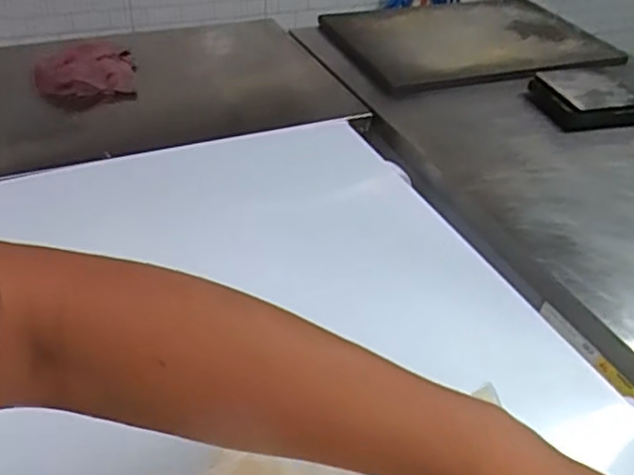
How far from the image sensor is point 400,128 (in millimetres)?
1110

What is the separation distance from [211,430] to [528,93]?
1.113 m

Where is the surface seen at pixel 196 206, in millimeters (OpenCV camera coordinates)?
(-212, -53, 1042)

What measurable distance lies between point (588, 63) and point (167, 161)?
3.093 feet

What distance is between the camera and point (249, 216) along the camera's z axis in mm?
1080

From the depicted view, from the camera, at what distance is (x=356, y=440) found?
280mm

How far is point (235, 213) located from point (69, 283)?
816mm

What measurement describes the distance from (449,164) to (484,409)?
2.593ft

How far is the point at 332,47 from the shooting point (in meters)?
1.463

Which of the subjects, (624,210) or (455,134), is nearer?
(624,210)

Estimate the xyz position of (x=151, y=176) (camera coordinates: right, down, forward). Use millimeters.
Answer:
(-267, -97, 956)

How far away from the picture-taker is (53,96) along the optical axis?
1310 mm

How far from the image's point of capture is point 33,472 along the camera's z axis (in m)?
0.555

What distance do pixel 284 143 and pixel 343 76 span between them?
0.532m

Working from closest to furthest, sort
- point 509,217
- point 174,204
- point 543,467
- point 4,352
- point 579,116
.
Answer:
point 4,352 → point 543,467 → point 509,217 → point 174,204 → point 579,116

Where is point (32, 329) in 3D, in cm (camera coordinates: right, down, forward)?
(-12.6, 4.1, 25.6)

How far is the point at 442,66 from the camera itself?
1.430 meters

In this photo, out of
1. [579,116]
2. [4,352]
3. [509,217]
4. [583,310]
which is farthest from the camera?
[579,116]

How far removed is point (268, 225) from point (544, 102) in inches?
22.87

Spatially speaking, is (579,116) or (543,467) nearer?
(543,467)

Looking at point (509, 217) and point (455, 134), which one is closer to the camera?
point (509, 217)

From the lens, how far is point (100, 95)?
118.6 cm

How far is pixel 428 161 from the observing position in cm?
106.4
